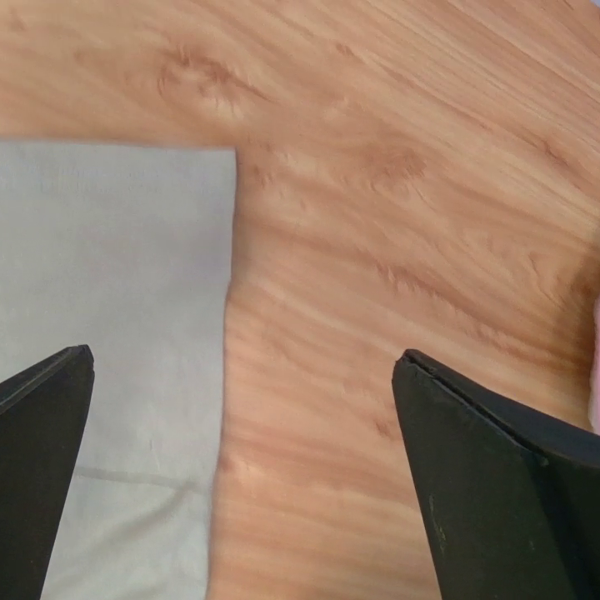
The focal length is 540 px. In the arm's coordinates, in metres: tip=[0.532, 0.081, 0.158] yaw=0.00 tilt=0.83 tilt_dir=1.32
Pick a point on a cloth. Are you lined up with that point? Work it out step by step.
Cloth: at (28, 248)
Spot straight below the gripper: (175, 308)
Error right in the picture: about -0.071 m
Error up in the picture: about 0.032 m
Picture right, in the arm's axes = (cos(yaw), sin(yaw)) = (cos(0.00), sin(0.00)) = (1.000, 0.000)
Picture up, in the arm's axes = (-sin(yaw), cos(yaw)) = (0.000, 1.000)
Move = error right * picture right + error up * picture up = -0.071 * (1.000, 0.000) + 0.032 * (0.000, 1.000) = (-0.071, 0.032) m
Target = tip + move = (0.532, 0.081) + (-0.071, 0.032) = (0.461, 0.113) m
Distance to move = sqrt((-0.071)^2 + 0.032^2) = 0.078 m
Lined up (within 0.02 m)? 0.078 >= 0.02, so no
